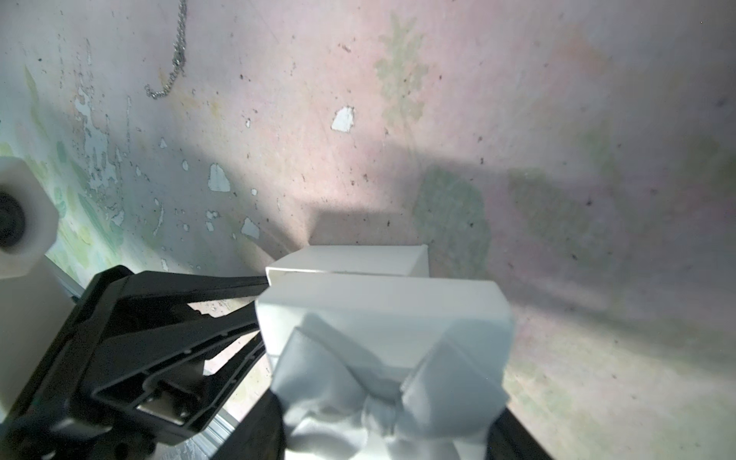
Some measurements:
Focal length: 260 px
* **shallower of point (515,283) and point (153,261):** point (515,283)
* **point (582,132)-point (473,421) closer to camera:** point (473,421)
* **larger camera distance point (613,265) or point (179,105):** point (179,105)
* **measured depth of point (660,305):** 9.0 cm
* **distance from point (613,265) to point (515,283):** 3.2 cm
